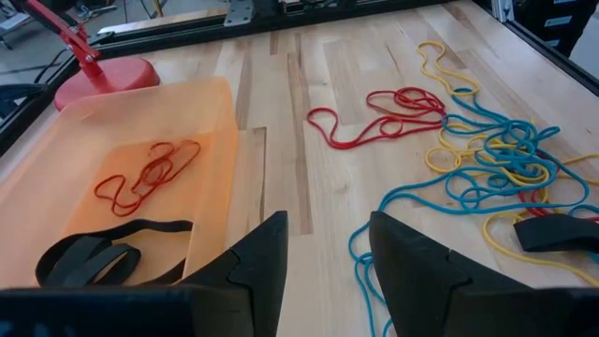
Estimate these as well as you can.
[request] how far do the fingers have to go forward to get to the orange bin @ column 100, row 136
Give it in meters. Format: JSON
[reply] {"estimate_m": 0.259}
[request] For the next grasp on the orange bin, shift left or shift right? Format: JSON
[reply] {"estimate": "left"}
